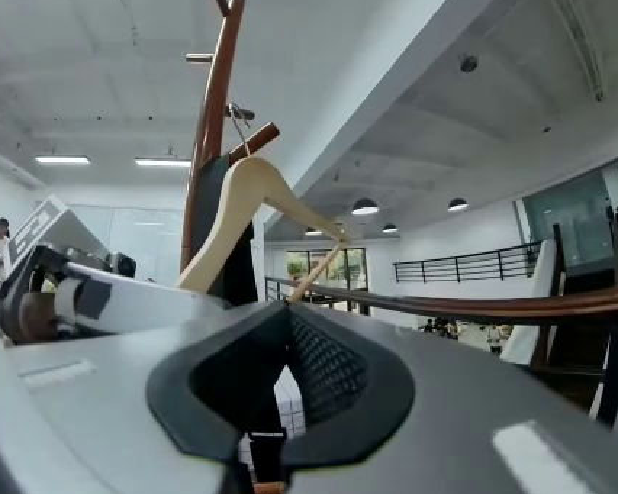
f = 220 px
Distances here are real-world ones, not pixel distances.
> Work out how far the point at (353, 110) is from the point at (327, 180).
3.60 meters
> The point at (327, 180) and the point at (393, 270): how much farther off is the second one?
2.73 meters
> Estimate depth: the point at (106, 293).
0.08 meters
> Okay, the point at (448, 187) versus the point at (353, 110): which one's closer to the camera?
The point at (353, 110)
